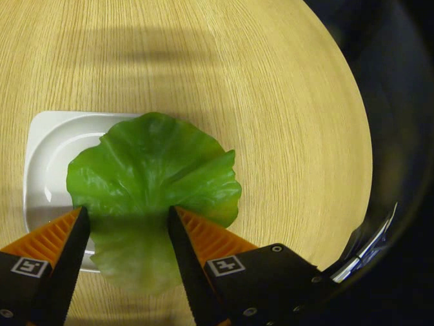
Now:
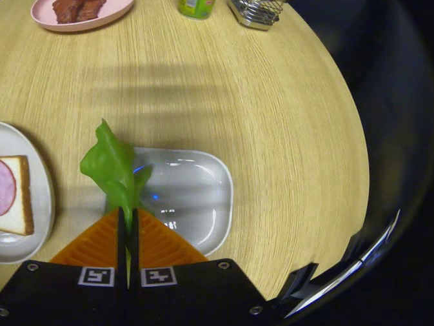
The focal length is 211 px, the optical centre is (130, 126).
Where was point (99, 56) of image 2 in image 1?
[42, 11]
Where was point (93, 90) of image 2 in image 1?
[28, 47]
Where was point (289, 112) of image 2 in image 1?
[281, 76]
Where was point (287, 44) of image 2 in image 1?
[275, 5]
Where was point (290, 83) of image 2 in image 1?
[279, 44]
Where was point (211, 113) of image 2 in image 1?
[177, 70]
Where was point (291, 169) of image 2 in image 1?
[288, 147]
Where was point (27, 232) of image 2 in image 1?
out of view
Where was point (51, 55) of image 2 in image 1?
out of view
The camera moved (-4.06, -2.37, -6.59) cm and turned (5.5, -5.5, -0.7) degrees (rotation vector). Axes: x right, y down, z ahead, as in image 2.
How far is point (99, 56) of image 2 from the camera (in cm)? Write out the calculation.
In image 1: (42, 11)
Lens distortion: too large to triangulate
Depth ≈ 30.4 cm
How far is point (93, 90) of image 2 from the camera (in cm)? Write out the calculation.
In image 1: (28, 47)
Lens distortion: too large to triangulate
Depth ≈ 28.0 cm
